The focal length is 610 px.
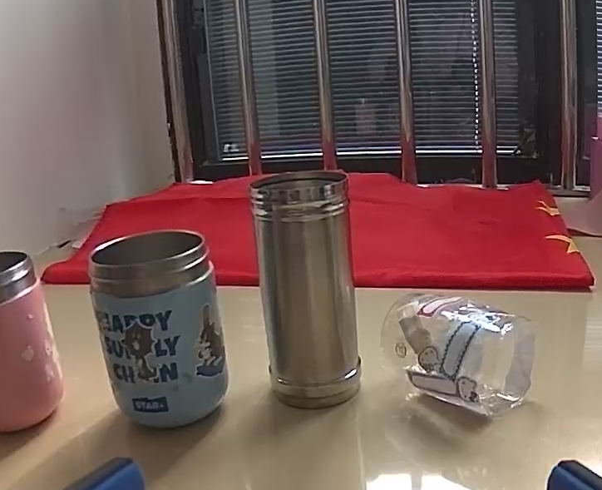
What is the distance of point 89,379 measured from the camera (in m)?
0.47

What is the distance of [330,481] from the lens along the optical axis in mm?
327

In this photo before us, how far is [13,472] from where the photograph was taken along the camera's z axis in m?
0.35

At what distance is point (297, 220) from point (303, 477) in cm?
15.0

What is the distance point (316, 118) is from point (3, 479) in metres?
0.82

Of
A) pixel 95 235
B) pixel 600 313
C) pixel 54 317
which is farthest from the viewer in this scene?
pixel 95 235

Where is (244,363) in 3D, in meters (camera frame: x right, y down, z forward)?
(-0.044, 0.091, 0.473)

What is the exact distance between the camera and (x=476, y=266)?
61.8 centimetres

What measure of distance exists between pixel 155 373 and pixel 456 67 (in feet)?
2.58

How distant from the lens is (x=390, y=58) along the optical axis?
97.9 cm

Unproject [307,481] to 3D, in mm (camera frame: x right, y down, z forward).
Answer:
(2, 132, 329)

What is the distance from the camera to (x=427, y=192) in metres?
0.86

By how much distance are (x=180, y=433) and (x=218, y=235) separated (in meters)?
0.40

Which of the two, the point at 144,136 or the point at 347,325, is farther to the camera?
the point at 144,136

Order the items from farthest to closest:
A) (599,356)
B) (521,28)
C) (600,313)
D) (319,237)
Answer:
(521,28), (600,313), (599,356), (319,237)

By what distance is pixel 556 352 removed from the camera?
0.44m

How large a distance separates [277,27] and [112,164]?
379 millimetres

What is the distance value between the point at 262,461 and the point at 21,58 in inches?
29.39

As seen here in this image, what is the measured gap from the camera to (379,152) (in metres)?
1.03

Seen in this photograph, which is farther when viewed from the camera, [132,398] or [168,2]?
[168,2]

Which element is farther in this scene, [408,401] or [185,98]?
[185,98]

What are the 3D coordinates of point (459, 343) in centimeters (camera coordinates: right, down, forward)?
(9.4, 5.8, 35.8)

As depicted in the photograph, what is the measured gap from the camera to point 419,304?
0.40 metres
